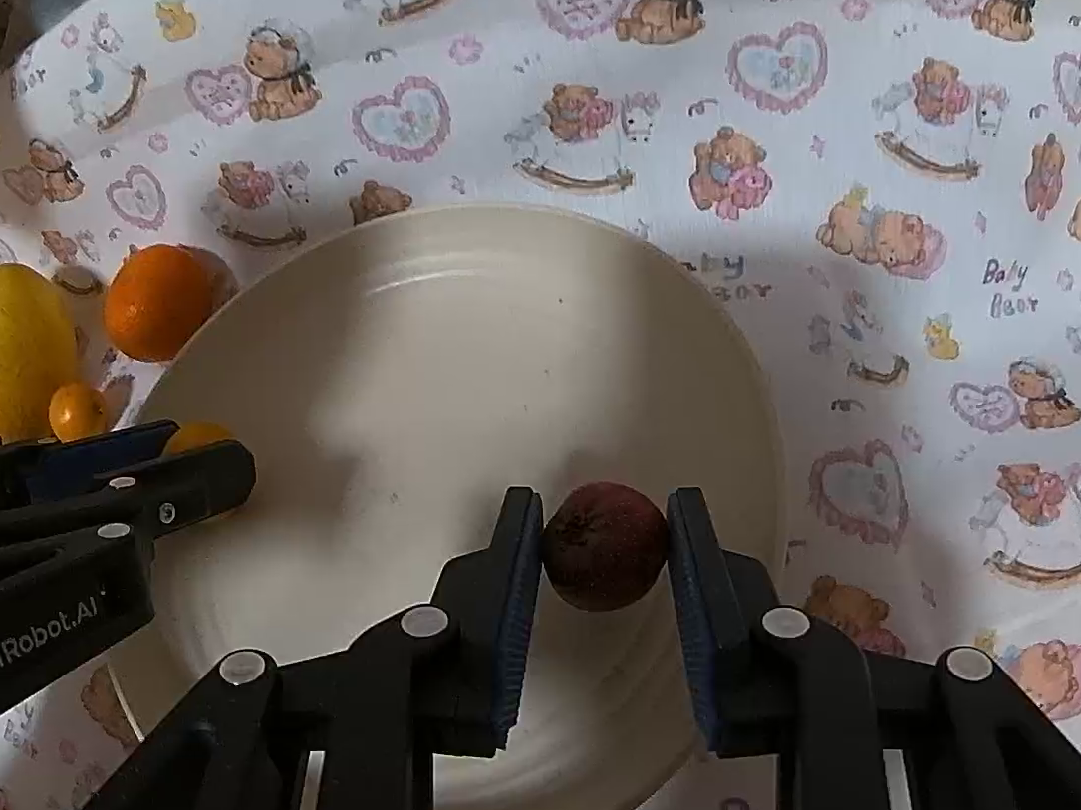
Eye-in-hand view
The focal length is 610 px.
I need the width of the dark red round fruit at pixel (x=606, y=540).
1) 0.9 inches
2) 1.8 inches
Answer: 1
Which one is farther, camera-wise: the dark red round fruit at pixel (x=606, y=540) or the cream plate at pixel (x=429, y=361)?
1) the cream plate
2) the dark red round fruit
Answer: 1
